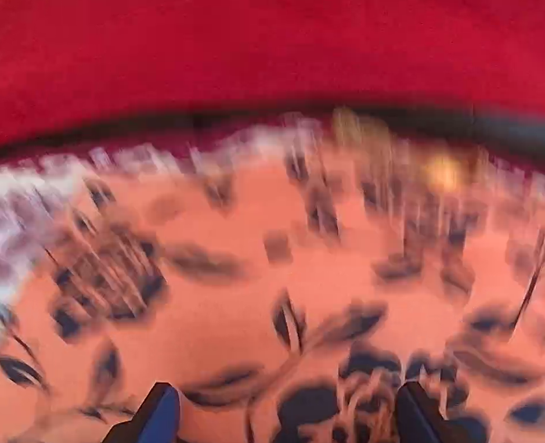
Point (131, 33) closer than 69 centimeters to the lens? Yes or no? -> yes
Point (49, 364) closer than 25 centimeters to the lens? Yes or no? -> yes
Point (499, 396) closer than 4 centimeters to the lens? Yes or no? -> no
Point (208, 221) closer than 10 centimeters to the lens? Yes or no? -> no
